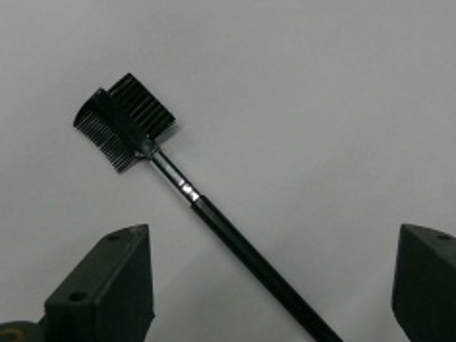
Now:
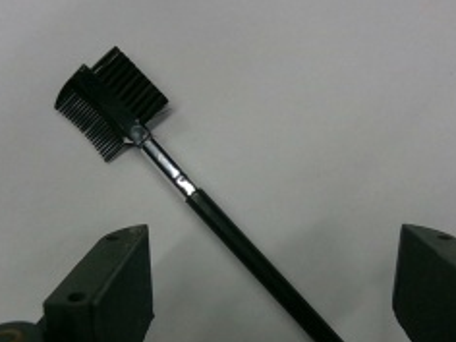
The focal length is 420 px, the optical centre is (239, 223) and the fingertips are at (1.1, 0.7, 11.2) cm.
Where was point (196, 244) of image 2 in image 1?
[198, 246]
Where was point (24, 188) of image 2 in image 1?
[43, 196]
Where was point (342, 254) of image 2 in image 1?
[335, 253]
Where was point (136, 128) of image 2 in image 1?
[146, 142]
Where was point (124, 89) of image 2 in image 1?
[136, 109]
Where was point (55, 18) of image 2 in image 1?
[76, 49]
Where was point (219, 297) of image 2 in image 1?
[220, 296]
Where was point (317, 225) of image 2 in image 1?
[313, 227]
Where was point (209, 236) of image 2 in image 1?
[211, 238]
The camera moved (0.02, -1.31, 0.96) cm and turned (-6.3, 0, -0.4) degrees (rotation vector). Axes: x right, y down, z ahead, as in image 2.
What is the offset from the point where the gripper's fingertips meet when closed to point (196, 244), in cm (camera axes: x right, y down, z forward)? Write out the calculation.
Same point in image 1: (198, 246)
Lens distortion: small
Corrected for the turn = (198, 246) rotated by (6.3, 0, 0.4) degrees = (198, 199)
Disparity in y = 199 − 244 = -45 px
Pixels from centre = 199 − 223 = -24 px
Depth = (focal length × move down − pixels from centre × move ahead) ÷ disparity = (420 × (-1.31) − (-24) × 0.96) ÷ (-45) = (-550.2 − (-23.04)) ÷ (-45) = -527.16 ÷ (-45) = 11.7 cm
Right of the camera = (x − centre x) × depth ÷ focal length = (196 − 239) × 11.7 ÷ 420 = -1.2 cm
Down from the camera = (y − centre y) × depth ÷ focal length = (244 − 223) × 11.7 ÷ 420 = 0.6 cm
Offset = (right, down, depth) − fingertips = (-1.2, 0.6, 11.7) − (1.1, 0.7, 11.2) = (-2.3, -0.1, 0.5) cm
Would closing now pinch that exact spot? maybe
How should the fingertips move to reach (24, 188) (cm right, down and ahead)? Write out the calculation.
Same point in image 1: (43, 196)
Lens distortion: small
Corrected for the turn = (43, 196) rotated by (6.3, 0, 0.4) degrees = (41, 148)
Disparity in y = 148 − 188 = -40 px
Pixels from centre = 148 − 223 = -75 px
Depth = (focal length × move down − pixels from centre × move ahead) ÷ disparity = (420 × (-1.31) − (-75) × 0.96) ÷ (-40) = (-550.2 − (-72)) ÷ (-40) = -478.2 ÷ (-40) = 12.0 cm
Right of the camera = (x − centre x) × depth ÷ focal length = (24 − 239) × 12.0 ÷ 420 = -6.1 cm
Down from the camera = (y − centre y) × depth ÷ focal length = (188 − 223) × 12.0 ÷ 420 = -1.0 cm
Offset = (right, down, depth) − fingertips = (-6.1, -1.0, 12.0) − (1.1, 0.7, 11.2) = (-7.2, -1.7, 0.8) cm
Would closing now pinch that exact spot? no
